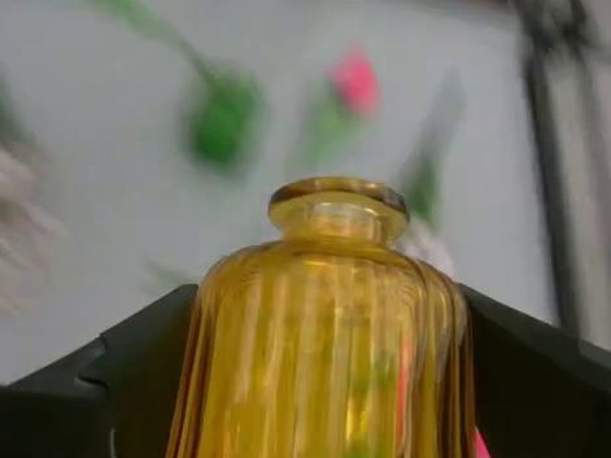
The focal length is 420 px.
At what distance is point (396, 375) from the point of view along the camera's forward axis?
7.1 cm

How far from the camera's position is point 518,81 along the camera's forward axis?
514mm

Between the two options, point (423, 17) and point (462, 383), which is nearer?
point (462, 383)

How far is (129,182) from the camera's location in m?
0.35

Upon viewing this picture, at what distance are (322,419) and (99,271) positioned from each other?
303 mm

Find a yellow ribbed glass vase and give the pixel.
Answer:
[327,326]

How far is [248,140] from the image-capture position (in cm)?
39.0

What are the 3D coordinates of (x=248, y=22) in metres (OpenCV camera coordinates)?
(-0.059, -0.211, 0.425)

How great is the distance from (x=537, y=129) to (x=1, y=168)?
21.17 inches

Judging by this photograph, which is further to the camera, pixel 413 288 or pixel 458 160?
pixel 458 160

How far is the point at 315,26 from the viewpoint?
449 mm

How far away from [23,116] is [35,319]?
0.17 meters

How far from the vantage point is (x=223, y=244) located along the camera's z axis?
1.163 ft

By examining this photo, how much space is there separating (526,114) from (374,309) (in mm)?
515

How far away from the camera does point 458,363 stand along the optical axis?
0.08 m

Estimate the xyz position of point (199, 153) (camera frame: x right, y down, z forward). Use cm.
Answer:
(-9.2, -6.5, 35.7)

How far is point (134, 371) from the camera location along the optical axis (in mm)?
68

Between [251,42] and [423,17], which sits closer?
[251,42]
